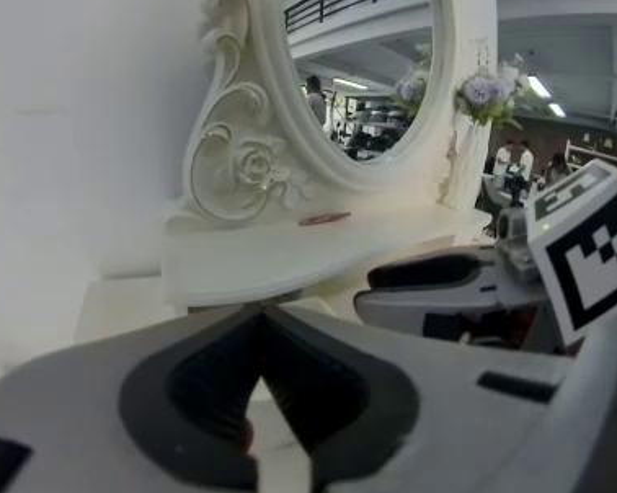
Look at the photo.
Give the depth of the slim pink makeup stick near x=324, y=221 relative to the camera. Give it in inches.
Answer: 16.6 in
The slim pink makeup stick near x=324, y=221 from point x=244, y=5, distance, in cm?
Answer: 34.1 cm
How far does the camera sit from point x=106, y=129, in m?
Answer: 0.249 m
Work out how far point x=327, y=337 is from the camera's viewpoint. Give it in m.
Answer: 0.083 m
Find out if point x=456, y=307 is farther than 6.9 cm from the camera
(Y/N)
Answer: Y
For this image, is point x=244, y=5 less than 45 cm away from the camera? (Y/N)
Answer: Y
